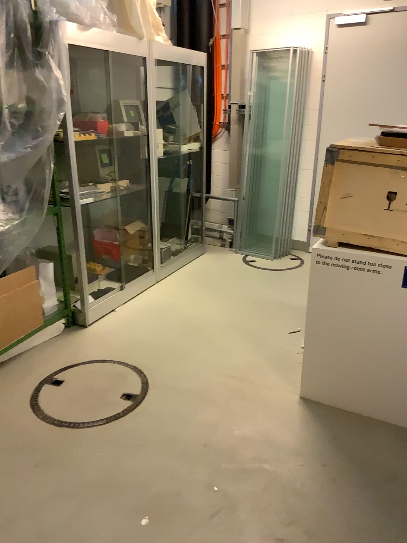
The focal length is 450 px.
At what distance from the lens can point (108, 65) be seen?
424cm

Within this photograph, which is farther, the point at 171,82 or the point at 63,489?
the point at 171,82

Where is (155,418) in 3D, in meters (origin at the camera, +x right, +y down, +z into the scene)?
(-0.25, 0.79, 2.34)

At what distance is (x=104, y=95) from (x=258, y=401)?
3195 mm

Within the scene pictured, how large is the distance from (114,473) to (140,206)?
2467 millimetres

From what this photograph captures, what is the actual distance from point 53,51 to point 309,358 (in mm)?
2317

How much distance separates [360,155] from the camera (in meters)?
2.04

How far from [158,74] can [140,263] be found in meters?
1.64

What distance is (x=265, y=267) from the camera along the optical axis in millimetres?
4500

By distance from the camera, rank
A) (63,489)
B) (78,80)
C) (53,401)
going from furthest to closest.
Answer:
(78,80), (53,401), (63,489)

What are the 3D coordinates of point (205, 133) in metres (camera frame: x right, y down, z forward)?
(0.03, -1.34, 4.59)

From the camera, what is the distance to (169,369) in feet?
9.17

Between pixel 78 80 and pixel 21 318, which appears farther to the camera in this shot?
pixel 78 80

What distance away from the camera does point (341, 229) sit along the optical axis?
220 cm

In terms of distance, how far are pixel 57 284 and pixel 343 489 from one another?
2.22 m

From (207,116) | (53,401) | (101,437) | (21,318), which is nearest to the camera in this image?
(101,437)

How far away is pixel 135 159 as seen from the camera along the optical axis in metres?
3.97

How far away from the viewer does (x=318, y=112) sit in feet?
15.0

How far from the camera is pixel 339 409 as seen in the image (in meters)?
2.40

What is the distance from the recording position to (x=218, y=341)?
3.12 meters

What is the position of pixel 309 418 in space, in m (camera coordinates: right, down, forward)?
(0.55, 0.79, 2.34)

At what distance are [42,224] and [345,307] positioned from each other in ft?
6.27
